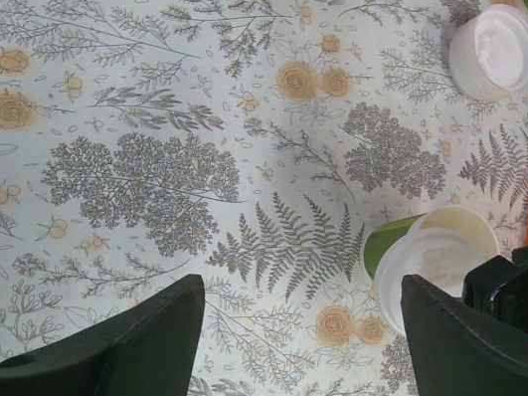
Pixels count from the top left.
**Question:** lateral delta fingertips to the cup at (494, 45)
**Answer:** 7.7 in to the right.

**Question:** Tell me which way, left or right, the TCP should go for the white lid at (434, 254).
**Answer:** Going by the photo, right.

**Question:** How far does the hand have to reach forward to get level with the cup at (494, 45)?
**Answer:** Around 13.8 in forward.

